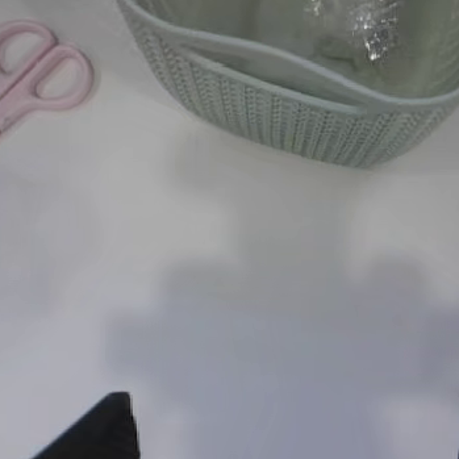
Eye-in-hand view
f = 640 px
Quick one: left or right to line the gripper up with the pink scissors seen at (7, 94)?
Answer:
Left
To get to the basket seen at (334, 120), must the pink scissors seen at (7, 94) move right or left in the picture?
Answer:
Right
moving the gripper 14 in forward: do the fingertips end up past the basket seen at (334, 120)?
Answer:
Yes
Would the gripper fingertips undershoot the pink scissors seen at (7, 94) given a forward move of 20 in?
Answer:
No
